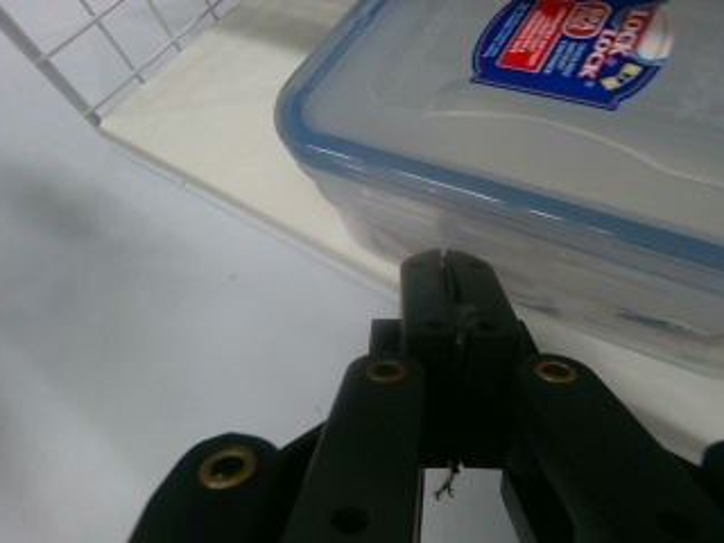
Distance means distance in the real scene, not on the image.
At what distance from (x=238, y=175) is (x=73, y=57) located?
18.2cm

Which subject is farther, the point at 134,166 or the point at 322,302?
the point at 134,166

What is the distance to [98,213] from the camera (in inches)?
8.42

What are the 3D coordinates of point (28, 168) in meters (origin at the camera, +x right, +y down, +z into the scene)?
(-0.158, -0.049, 0.243)

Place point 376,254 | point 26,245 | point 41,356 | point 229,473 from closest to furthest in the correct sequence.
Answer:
point 229,473
point 376,254
point 41,356
point 26,245

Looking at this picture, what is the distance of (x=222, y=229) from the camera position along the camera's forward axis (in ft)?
0.630

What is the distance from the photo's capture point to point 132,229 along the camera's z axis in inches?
8.04

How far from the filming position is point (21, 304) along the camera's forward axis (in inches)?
7.72

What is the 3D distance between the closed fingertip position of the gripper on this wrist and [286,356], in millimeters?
63

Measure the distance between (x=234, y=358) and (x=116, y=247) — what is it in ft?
0.257

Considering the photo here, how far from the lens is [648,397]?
0.105 meters

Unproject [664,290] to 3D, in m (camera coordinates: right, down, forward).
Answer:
(0.045, 0.003, 0.070)

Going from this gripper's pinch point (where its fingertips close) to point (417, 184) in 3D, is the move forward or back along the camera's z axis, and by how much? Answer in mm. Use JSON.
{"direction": "back", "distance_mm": 30}

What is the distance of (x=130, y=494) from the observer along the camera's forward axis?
0.145 metres

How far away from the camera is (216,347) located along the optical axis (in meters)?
0.165

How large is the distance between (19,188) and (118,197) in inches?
2.31

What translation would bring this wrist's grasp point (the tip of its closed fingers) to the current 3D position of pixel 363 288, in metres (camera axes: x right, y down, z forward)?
(-0.015, -0.001, 0.051)

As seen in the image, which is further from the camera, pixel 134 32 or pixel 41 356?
pixel 134 32

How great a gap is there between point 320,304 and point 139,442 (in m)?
0.069

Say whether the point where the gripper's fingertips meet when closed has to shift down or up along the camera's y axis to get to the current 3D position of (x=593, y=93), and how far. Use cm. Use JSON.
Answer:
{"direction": "up", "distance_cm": 3.6}

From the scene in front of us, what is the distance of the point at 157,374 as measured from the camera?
0.540 feet

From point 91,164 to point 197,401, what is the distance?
140mm

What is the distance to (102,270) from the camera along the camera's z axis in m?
0.196

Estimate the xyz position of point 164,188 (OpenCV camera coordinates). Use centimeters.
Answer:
(-8.3, -3.5, 21.3)

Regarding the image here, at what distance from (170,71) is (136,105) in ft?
0.078

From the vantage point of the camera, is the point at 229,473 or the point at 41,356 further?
the point at 41,356

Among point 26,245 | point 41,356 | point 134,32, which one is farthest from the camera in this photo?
point 134,32
